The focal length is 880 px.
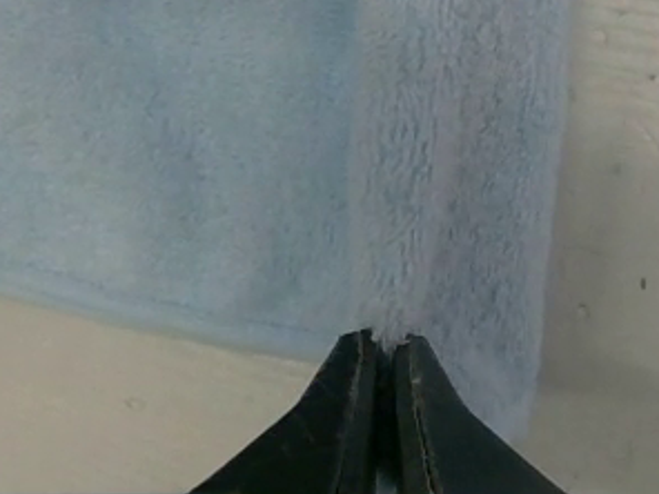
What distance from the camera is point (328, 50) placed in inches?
7.69

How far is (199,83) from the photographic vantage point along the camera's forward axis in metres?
0.207

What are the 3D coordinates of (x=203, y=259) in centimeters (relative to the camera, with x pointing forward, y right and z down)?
(21.5, -3.0, 0.3)

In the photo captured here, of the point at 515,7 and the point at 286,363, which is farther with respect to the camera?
the point at 286,363

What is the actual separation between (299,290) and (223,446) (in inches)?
1.89

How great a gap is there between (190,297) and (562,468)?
0.098 metres

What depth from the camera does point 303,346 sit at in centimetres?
20.9

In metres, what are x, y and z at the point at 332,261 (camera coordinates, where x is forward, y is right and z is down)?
(0.199, 0.001, 0.003)

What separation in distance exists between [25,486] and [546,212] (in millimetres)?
161

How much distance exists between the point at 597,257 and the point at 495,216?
0.083 ft

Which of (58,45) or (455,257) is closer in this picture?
(455,257)

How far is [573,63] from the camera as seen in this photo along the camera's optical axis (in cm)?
18.0

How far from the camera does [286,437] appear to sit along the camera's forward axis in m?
0.100

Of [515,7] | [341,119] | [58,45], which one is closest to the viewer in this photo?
[515,7]

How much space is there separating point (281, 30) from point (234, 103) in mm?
20

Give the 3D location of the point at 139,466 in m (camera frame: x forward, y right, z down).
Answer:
(0.231, -0.049, 0.057)

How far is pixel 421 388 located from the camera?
11.9 cm

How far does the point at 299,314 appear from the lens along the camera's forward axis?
20.6 cm

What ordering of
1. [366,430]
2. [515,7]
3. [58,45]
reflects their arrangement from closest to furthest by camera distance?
[366,430] → [515,7] → [58,45]

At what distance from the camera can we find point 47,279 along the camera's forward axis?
23.2 cm

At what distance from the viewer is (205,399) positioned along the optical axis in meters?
0.222

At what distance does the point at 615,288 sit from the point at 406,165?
0.057m

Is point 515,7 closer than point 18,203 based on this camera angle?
Yes
